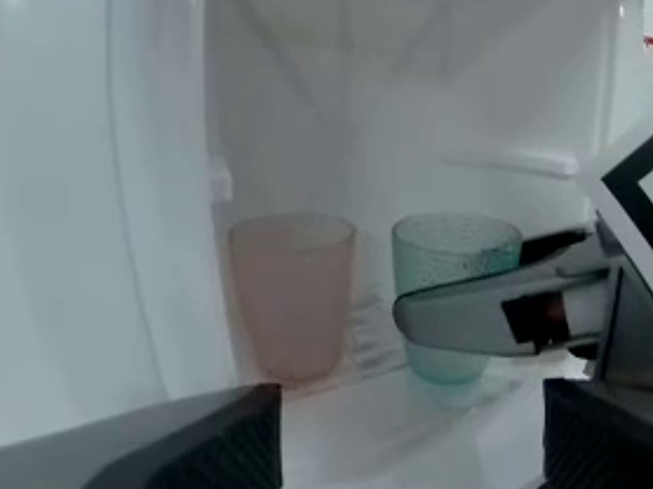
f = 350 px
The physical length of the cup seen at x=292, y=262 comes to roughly 11.2 cm.
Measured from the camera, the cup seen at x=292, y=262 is 19.0 cm away.
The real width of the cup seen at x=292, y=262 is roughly 6.7 cm.
